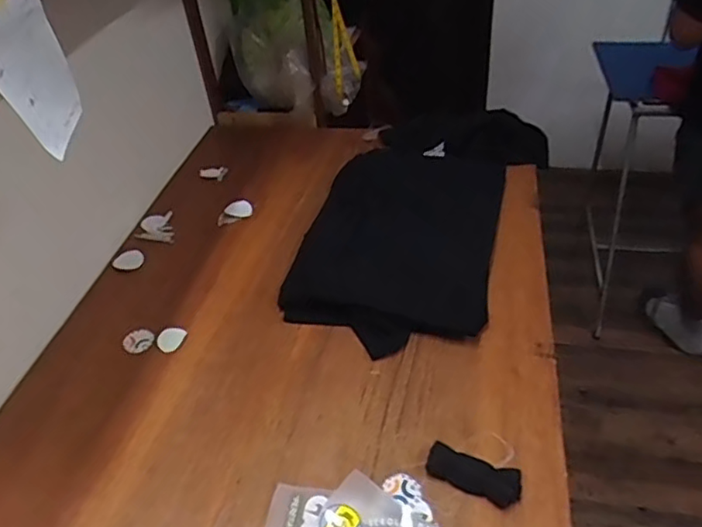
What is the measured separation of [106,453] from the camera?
0.947 m

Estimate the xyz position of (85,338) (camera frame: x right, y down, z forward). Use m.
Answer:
(-0.493, 0.139, 1.124)

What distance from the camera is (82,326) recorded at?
3.769ft

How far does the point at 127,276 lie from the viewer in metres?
1.253

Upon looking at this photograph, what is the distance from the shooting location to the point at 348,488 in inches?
31.09

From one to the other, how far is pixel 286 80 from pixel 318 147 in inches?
7.65

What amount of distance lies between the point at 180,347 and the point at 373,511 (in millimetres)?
489

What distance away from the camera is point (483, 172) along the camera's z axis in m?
1.447

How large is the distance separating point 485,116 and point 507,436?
2.936 feet

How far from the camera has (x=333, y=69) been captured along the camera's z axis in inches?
63.03

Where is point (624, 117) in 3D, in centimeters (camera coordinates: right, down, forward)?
(82.0, -43.7, 181.2)

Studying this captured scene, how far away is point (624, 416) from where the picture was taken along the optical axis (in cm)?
184.8

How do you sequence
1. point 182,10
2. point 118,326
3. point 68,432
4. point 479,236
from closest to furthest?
point 68,432, point 118,326, point 479,236, point 182,10

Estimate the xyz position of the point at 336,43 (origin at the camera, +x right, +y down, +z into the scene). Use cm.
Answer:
(-3.7, -56.8, 156.5)

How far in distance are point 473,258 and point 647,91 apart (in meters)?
0.874

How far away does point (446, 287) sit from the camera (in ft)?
3.591

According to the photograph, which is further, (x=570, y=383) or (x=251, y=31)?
(x=570, y=383)

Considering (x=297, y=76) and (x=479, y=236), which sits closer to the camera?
(x=479, y=236)

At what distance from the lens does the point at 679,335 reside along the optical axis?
2.090 m

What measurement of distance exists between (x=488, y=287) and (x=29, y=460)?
0.839m

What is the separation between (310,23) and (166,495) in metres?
1.188

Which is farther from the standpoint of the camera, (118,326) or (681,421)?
(681,421)

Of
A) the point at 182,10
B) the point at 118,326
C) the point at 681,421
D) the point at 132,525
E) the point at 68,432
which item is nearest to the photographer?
the point at 132,525
